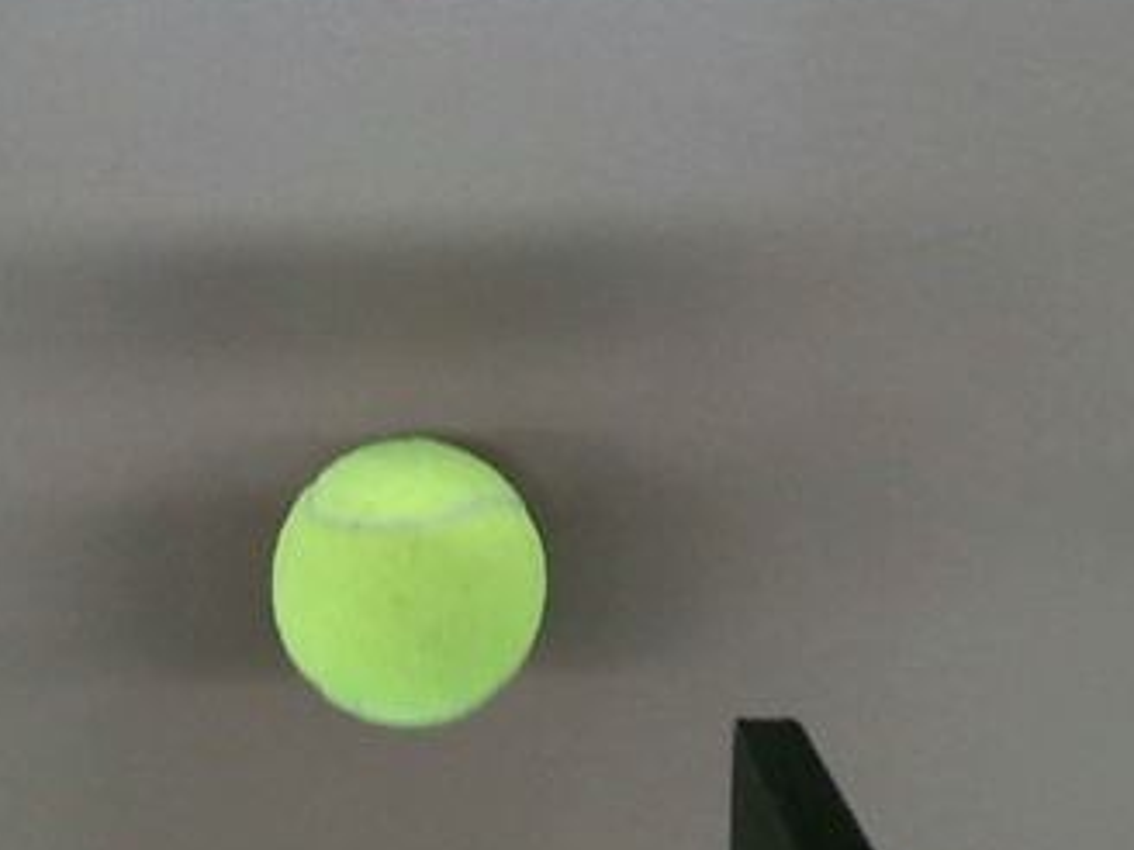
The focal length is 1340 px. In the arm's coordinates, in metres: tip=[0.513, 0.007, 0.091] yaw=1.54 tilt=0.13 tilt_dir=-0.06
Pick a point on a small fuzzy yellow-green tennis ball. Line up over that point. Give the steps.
Small fuzzy yellow-green tennis ball: at (409, 554)
Where the gripper would land: (377, 415)
Error right in the picture ≈ 0.007 m
Error up in the picture ≈ -0.014 m
Picture right, in the arm's axes = (cos(yaw), sin(yaw)) = (cos(1.54), sin(1.54)) = (0.031, 1.000)
Picture up, in the arm's axes = (-sin(yaw), cos(yaw)) = (-1.000, 0.031)
Move = error right × picture right + error up × picture up = 0.007 × (0.031, 1.000) + (-0.014) × (-1.000, 0.031) = (0.014, 0.007) m
Goal = tip + move = (0.513, 0.007) + (0.014, 0.007) = (0.527, 0.014) m
Length of the move = √(0.014² + 0.007²) = 0.016 m
Lined up before moving (within 0.02 m)? 0.016 < 0.02, so yes
